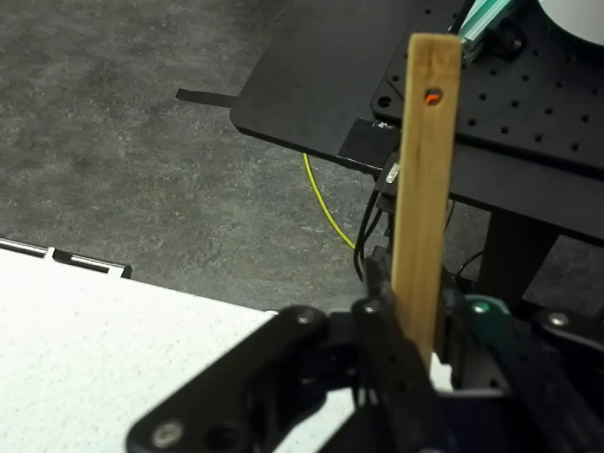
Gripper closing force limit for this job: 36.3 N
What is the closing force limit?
36.3 N

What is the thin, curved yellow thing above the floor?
Cable

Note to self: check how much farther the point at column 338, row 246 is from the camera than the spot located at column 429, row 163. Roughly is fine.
Along the optical axis, the point at column 338, row 246 is offset behind the spot located at column 429, row 163 by 111 cm.

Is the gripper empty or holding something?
The gripper is holding something between its fingers.

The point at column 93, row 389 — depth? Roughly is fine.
In camera coordinates, the point at column 93, row 389 has a depth of 35 cm.

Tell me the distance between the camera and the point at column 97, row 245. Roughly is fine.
The point at column 97, row 245 has a depth from the camera of 148 cm.

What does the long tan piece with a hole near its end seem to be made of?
Wood

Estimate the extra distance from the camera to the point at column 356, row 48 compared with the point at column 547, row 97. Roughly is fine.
The depth gap between the point at column 547, row 97 and the farther point at column 356, row 48 is 8 cm.

